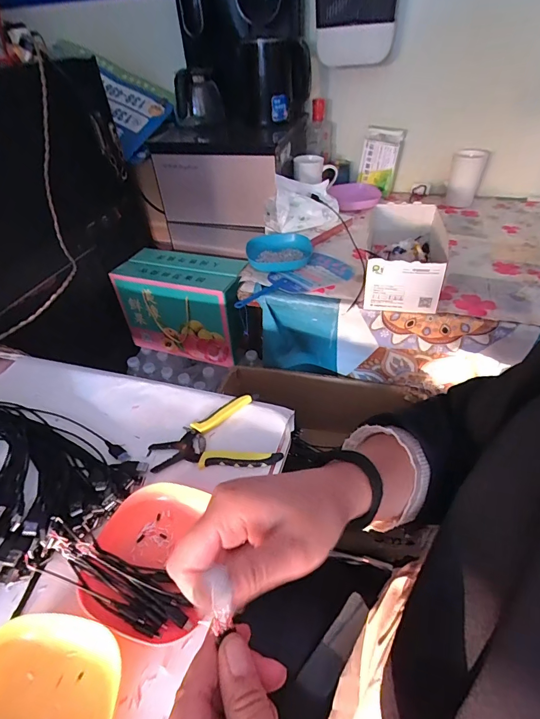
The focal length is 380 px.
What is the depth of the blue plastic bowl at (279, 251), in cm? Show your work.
Edge pixels: (245, 252), (313, 249)
Actual size ≈ 14.5 cm
Size in the image = √((313 - 245)² + (252 - 249)²) = 68 px
Distance from the camera = focal length · actual size / size in the image = 380 · 14.5 / 68 = 81.0 cm
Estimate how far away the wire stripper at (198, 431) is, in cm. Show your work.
Edge pixels: (148, 456), (251, 398)
Actual size ≈ 15.2 cm
Size in the image = √((251 - 148)² + (456 - 398)²) = 118 px
Distance from the camera = focal length · actual size / size in the image = 380 · 15.2 / 118 = 48.9 cm
